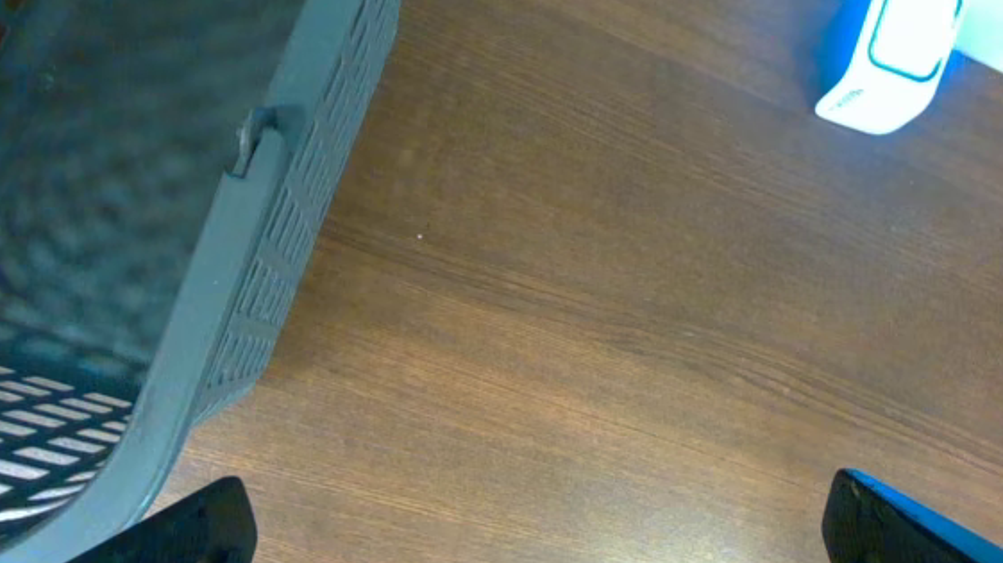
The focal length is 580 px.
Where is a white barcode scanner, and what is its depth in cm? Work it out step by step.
Location: (889, 42)
Endpoints: (831, 30), (943, 67)
Apparent span = √((943 - 831)² + (67 - 30)²) = 118 px
Physical span ≈ 10.7 cm
Distance = focal length × physical span / apparent span = 580 × 10.7 / 118 = 52.6 cm
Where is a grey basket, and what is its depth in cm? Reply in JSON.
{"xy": [142, 252], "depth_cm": 42.7}
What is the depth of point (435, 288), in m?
0.475
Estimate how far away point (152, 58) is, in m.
0.446
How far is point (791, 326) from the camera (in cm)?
53.9
